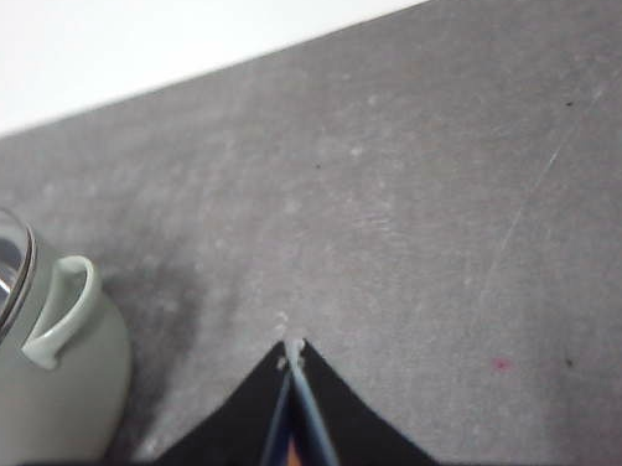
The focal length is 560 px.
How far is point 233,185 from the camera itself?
56.9 centimetres

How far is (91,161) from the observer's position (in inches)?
28.11

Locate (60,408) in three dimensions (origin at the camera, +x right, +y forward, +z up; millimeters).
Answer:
(-151, 330, -106)

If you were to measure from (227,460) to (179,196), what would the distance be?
53.2 cm

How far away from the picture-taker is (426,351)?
0.362 m

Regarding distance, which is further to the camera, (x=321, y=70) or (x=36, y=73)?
(x=36, y=73)

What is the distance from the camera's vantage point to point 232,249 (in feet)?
1.635

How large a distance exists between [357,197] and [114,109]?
1.570 ft

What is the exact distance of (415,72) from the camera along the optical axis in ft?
1.960

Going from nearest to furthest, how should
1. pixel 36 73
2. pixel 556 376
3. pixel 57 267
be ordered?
pixel 556 376 < pixel 57 267 < pixel 36 73

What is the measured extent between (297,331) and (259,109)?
0.335 m

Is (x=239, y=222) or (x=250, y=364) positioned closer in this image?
(x=250, y=364)

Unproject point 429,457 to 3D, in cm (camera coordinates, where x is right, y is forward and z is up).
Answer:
(1.8, 8.4, -3.4)

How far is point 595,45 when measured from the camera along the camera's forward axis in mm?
525

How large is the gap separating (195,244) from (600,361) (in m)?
0.343

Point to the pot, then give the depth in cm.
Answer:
[61, 398], 33.1 cm

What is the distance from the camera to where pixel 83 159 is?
726 mm

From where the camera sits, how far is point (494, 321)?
1.181ft
